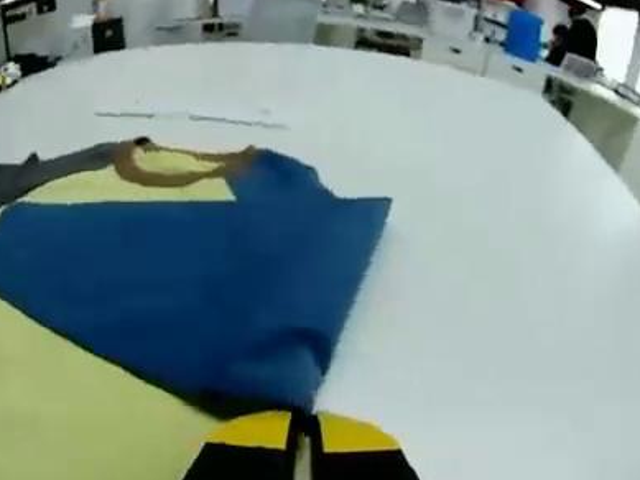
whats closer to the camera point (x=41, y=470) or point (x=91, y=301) Point (x=41, y=470)
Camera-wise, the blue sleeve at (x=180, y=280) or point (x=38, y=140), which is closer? The blue sleeve at (x=180, y=280)
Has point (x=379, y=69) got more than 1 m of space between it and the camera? No
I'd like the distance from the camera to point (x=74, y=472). 0.09 m
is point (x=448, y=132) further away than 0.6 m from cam No
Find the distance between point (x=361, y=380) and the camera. 0.14 m
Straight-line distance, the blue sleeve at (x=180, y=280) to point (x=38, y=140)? 0.37 m
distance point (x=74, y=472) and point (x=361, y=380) 0.12 m
